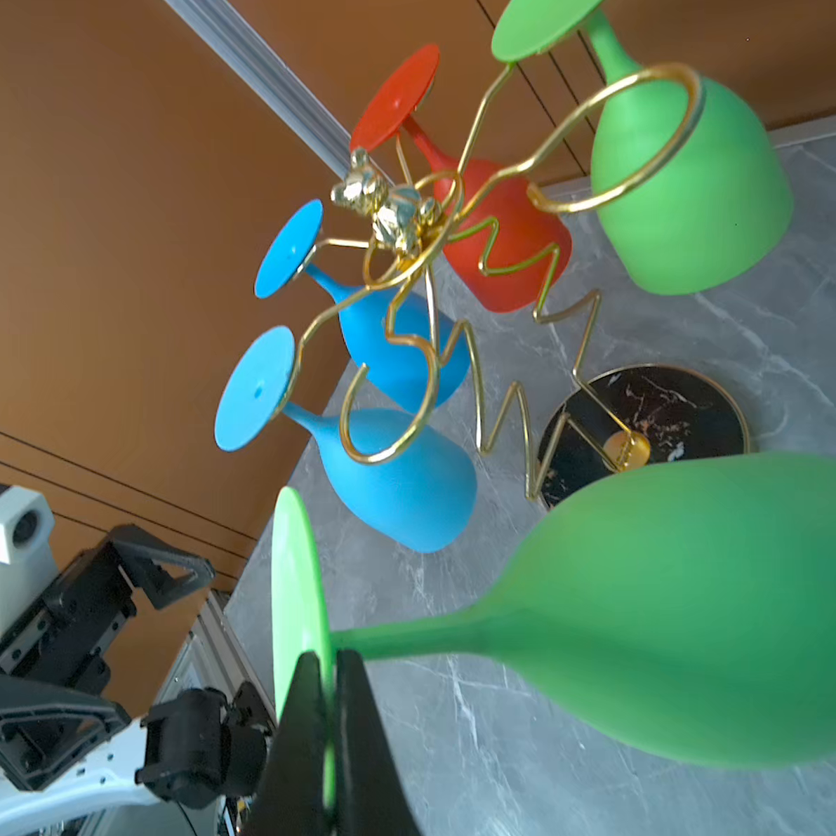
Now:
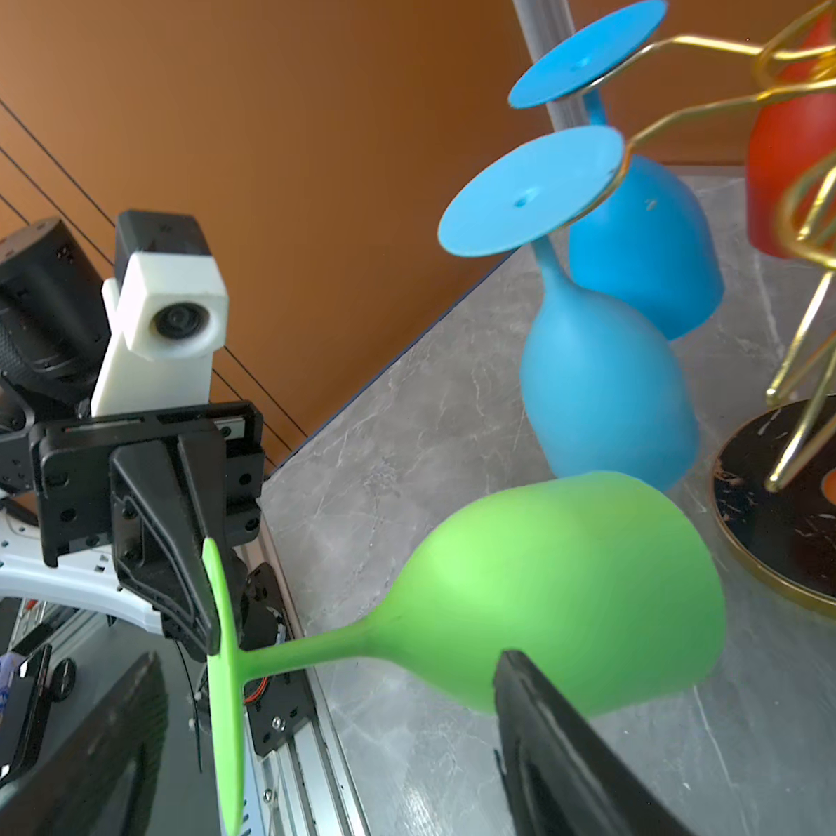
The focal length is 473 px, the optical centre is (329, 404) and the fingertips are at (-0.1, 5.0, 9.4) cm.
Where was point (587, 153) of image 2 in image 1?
[278, 353]
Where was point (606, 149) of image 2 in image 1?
[286, 350]
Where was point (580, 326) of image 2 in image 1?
[345, 447]
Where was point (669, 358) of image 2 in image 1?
[429, 434]
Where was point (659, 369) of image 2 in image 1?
[414, 452]
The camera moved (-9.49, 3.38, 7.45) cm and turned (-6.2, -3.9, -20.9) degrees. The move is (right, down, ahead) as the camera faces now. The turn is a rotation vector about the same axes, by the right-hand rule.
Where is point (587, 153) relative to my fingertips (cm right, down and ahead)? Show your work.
In image 1: (278, 353)
Lens distortion: small
Without the rotation = (278, 353) rotated by (6.2, 3.9, 20.9) degrees = (340, 292)
Shift in x = 340 - 587 = -247 px
Pixels from centre = 340 - 329 = 11 px
Depth = (focal length * move right - pixels from centre * move ahead) / shift = (473 * (-9.49) - 11 * 7.45) / (-247) = (-4488.77 - 81.95) / (-247) = -4570.72 / (-247) = 18.5 cm
Right of the camera: about 10.1 cm
Down from the camera: about -9.2 cm
Offset = (right, down, depth) - fingertips = (10.1, -9.2, 18.5) - (-0.1, 5.0, 9.4) = (10.2, -14.2, 9.1) cm
Would closing now pinch that exact spot? no
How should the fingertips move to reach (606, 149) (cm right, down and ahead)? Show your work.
In image 1: (286, 350)
Lens distortion: small
Without the rotation = (286, 350) rotated by (6.2, 3.9, 20.9) degrees = (349, 292)
Shift in x = 349 - 606 = -257 px
Pixels from centre = 349 - 329 = 20 px
Depth = (focal length * move right - pixels from centre * move ahead) / shift = (473 * (-9.49) - 20 * 7.45) / (-257) = (-4488.77 - 149) / (-257) = -4637.77 / (-257) = 18.0 cm
Right of the camera: about 10.5 cm
Down from the camera: about -9.0 cm
Offset = (right, down, depth) - fingertips = (10.5, -9.0, 18.0) - (-0.1, 5.0, 9.4) = (10.6, -14.0, 8.6) cm
Would closing now pinch that exact spot? no
